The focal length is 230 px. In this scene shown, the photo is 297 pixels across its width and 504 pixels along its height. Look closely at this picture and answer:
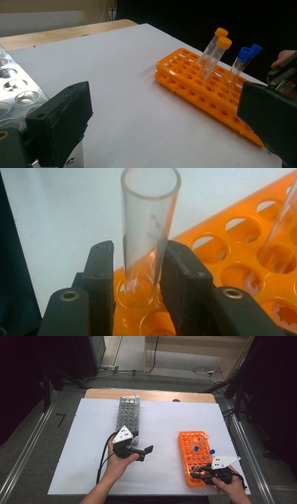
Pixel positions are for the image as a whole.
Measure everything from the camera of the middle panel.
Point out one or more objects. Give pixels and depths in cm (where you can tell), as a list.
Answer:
- orange tube rack [241,269]: 11.9 cm
- uncapped clear tube [149,205]

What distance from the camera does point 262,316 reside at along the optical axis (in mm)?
65

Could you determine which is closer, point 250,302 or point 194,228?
point 250,302

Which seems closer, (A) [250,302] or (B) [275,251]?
(A) [250,302]

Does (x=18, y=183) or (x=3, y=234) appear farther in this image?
(x=3, y=234)

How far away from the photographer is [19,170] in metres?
0.260

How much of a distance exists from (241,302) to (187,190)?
0.166 metres

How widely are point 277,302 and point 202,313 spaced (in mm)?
48

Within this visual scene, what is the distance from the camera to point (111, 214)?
21.0 cm

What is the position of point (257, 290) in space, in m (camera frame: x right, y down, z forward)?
(0.051, 0.018, 0.114)

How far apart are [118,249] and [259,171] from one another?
151mm

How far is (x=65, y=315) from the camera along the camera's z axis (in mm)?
61

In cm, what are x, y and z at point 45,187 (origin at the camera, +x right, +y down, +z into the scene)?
(-11.2, -7.0, 23.9)

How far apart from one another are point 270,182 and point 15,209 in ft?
0.805

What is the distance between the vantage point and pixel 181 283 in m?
0.080

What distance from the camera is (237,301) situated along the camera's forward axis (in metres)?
0.072

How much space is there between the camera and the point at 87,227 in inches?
7.99

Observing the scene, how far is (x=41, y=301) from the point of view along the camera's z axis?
0.165 meters
